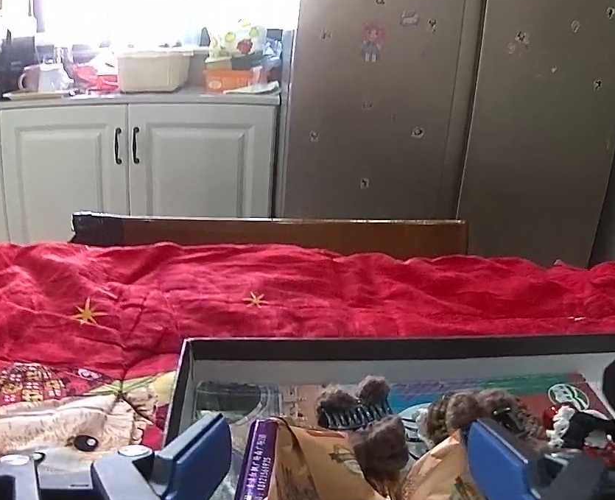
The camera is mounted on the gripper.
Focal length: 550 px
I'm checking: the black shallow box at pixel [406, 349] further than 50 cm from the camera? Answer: No.
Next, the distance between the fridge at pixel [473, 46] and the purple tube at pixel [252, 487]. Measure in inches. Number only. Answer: 49.3
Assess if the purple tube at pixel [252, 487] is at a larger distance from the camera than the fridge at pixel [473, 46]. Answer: No.
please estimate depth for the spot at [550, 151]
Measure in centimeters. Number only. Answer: 135.3
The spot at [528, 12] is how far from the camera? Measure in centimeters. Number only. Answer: 121.5
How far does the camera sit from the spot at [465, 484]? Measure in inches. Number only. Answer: 8.4
